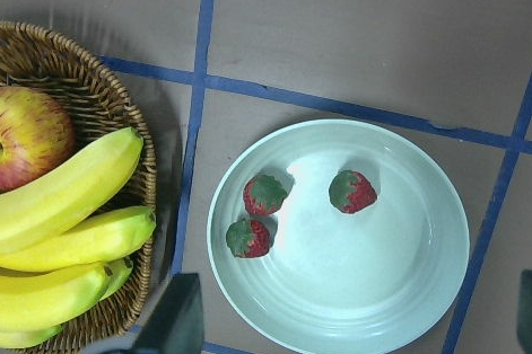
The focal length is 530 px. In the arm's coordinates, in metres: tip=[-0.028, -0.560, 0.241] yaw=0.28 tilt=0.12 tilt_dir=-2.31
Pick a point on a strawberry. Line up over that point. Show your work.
Strawberry: at (352, 193)
Where the gripper would land: (375, 130)
Gap right in the picture ≈ -0.016 m
Gap up in the picture ≈ -0.045 m
Picture right, in the arm's axes = (cos(yaw), sin(yaw)) = (cos(0.28), sin(0.28)) = (0.961, 0.276)
Picture up, in the arm's axes = (-sin(yaw), cos(yaw)) = (-0.276, 0.961)
Move = gap right · picture right + gap up · picture up = -0.016 · (0.961, 0.276) + (-0.045) · (-0.276, 0.961) = (-0.003, -0.048) m
New position = tip + move = (-0.028, -0.560) + (-0.003, -0.048) = (-0.031, -0.608) m
Length of the move = √((-0.003)² + (-0.048)²) = 0.048 m
Lined up before the move (within 0.02 m)? 0.048 ≥ 0.02, so no
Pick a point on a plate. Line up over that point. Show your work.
Plate: at (348, 288)
Where the gripper would land: (375, 130)
Gap right in the picture ≈ -0.022 m
Gap up in the picture ≈ -0.135 m
Picture right, in the arm's axes = (cos(yaw), sin(yaw)) = (cos(0.28), sin(0.28)) = (0.961, 0.276)
Picture up, in the arm's axes = (-sin(yaw), cos(yaw)) = (-0.276, 0.961)
Move = gap right · picture right + gap up · picture up = -0.022 · (0.961, 0.276) + (-0.135) · (-0.276, 0.961) = (0.016, -0.136) m
New position = tip + move = (-0.028, -0.560) + (0.016, -0.136) = (-0.012, -0.696) m
Length of the move = √(0.016² + (-0.136)²) = 0.137 m
Lined up before the move (within 0.02 m)? 0.137 ≥ 0.02, so no
